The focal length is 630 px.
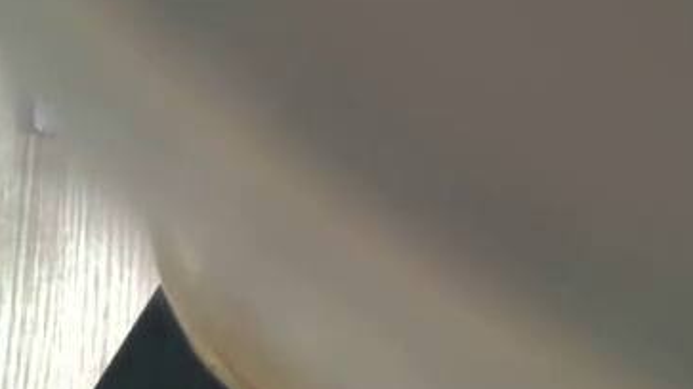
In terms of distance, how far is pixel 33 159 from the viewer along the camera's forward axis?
0.328m

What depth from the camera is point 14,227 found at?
1.056 ft

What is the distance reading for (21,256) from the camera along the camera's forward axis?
0.323 meters

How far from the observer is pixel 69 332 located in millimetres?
333

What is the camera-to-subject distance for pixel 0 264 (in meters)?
0.317

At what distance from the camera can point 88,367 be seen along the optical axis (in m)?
0.337
